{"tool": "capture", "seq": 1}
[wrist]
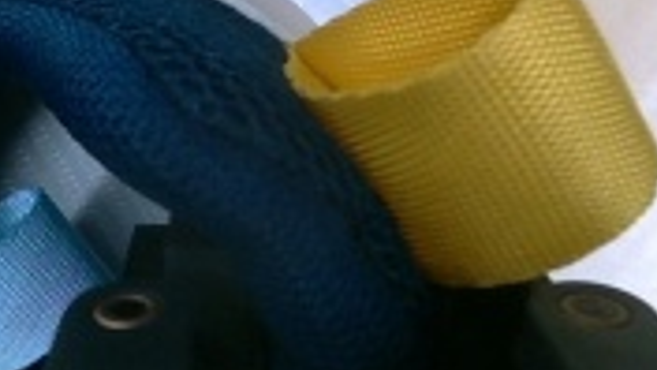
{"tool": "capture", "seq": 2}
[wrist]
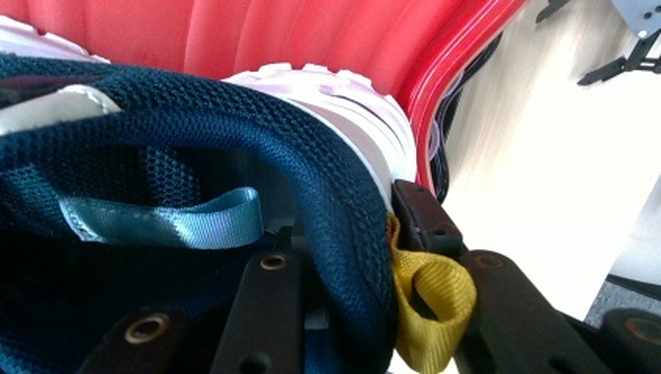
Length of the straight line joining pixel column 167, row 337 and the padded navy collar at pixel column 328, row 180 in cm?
4.2 cm

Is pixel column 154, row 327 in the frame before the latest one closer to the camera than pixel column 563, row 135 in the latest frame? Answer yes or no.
Yes

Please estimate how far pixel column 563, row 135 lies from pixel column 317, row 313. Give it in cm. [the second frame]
44.1 cm

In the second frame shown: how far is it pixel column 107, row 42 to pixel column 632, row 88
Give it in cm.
48.9 cm

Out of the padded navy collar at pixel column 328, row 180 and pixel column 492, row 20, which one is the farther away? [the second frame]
Pixel column 492, row 20

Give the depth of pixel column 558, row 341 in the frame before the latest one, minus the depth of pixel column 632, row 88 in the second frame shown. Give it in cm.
-29.9 cm

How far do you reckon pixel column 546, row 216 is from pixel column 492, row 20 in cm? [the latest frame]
37.4 cm

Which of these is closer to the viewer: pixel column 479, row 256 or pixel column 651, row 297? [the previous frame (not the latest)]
Pixel column 479, row 256

